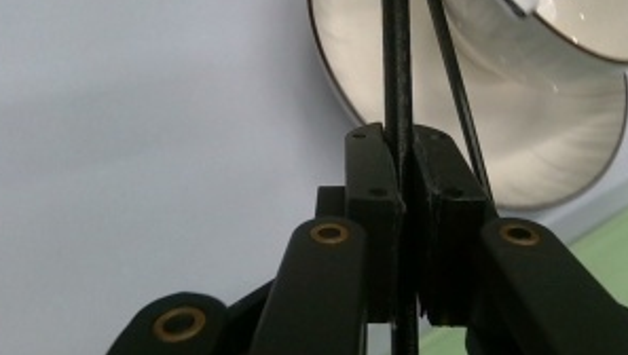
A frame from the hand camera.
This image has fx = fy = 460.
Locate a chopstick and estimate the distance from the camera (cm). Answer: (394, 30), 9.5 centimeters
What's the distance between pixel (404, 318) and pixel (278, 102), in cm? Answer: 13.6 centimeters
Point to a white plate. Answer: (356, 30)
